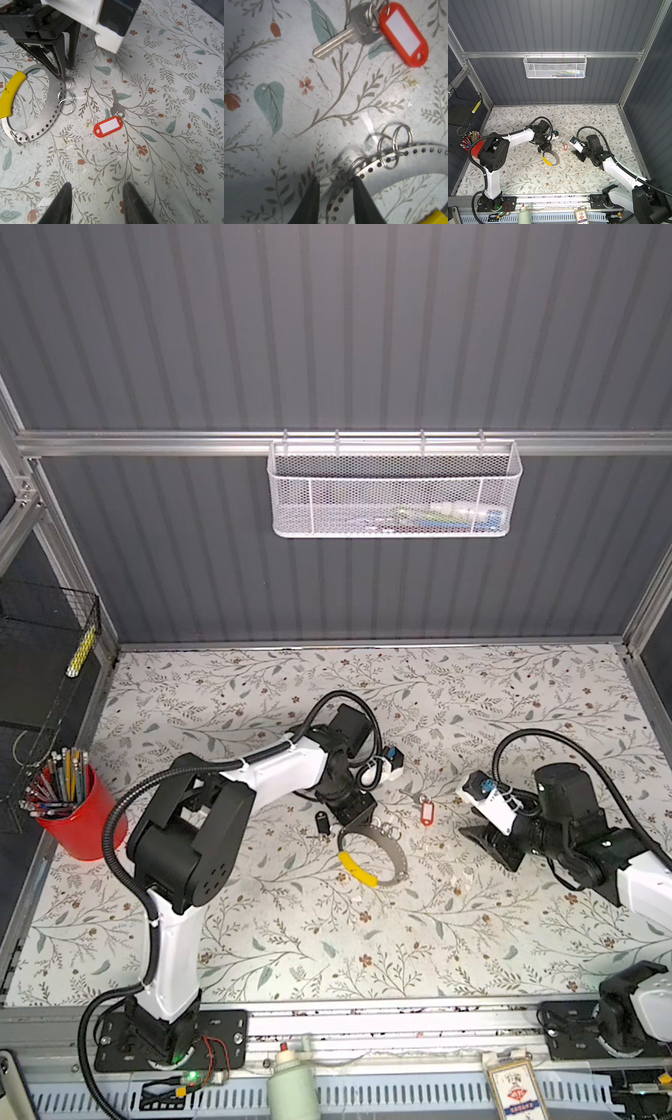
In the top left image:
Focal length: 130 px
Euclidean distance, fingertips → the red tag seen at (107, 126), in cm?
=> 12.0
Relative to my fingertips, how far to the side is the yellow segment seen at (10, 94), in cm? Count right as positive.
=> -13.6
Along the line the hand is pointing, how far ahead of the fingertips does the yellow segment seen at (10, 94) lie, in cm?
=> 14.0
